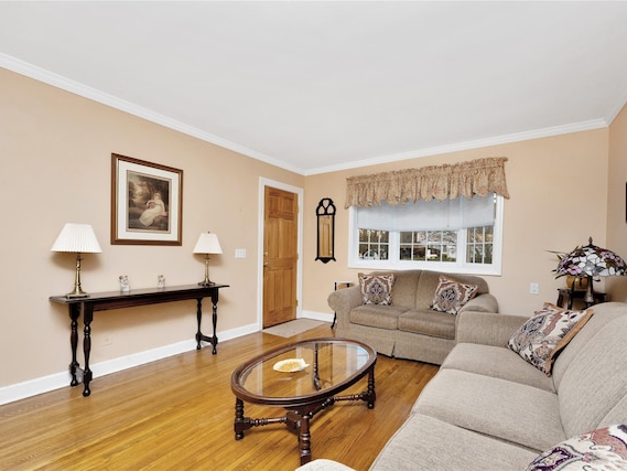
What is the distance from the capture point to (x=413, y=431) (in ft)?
3.83

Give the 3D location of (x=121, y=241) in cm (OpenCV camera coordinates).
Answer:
(-184, 5, 292)

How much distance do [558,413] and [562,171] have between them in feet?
9.70

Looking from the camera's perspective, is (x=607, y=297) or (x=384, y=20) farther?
(x=607, y=297)

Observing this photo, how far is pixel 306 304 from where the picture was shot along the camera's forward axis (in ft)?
16.7

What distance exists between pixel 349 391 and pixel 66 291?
2517 mm

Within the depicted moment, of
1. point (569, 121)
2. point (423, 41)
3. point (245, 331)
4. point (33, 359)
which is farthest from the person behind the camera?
point (245, 331)

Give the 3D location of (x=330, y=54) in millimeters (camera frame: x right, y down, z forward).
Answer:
(120, -1273, 2095)

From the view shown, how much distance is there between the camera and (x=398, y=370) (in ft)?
9.54

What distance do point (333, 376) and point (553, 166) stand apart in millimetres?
3347

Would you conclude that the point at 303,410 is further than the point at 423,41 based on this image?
No

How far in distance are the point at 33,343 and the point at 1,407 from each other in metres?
0.44

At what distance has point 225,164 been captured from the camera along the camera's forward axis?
390 cm

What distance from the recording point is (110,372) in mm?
2813

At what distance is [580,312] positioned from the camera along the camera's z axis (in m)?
1.79

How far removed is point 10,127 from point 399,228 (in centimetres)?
409

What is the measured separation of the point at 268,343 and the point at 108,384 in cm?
162

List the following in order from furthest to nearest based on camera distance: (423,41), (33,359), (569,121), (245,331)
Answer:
1. (245,331)
2. (569,121)
3. (33,359)
4. (423,41)

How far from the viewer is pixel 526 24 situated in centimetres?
176

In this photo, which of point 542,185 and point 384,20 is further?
point 542,185

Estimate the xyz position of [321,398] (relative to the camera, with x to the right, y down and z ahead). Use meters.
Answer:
(0.04, 0.89, 1.62)

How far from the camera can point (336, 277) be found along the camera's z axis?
15.8ft

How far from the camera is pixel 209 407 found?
2.23 m
